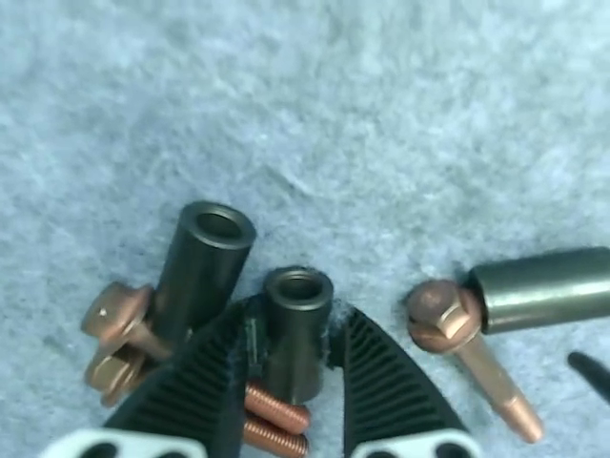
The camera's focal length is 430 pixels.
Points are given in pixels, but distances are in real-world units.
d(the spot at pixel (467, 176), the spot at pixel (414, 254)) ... 24 millimetres.
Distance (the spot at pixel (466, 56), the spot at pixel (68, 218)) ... 100 millimetres.
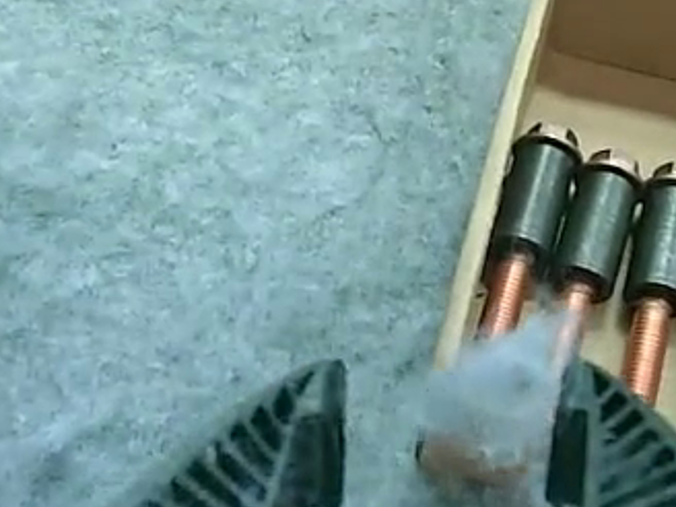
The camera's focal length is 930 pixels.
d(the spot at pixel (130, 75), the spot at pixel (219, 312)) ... 91 millimetres.
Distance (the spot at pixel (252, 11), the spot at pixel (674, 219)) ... 156 millimetres.
